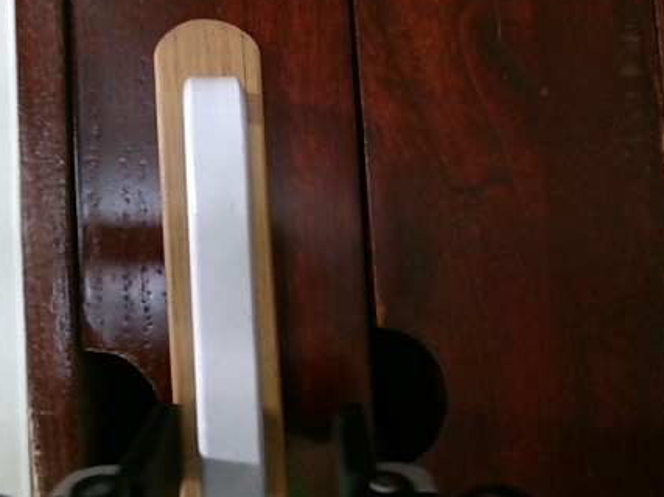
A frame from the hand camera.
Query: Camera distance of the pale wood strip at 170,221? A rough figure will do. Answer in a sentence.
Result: I'd say 0.16 meters.
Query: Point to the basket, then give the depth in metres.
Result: I don't see the basket anywhere in the frame.
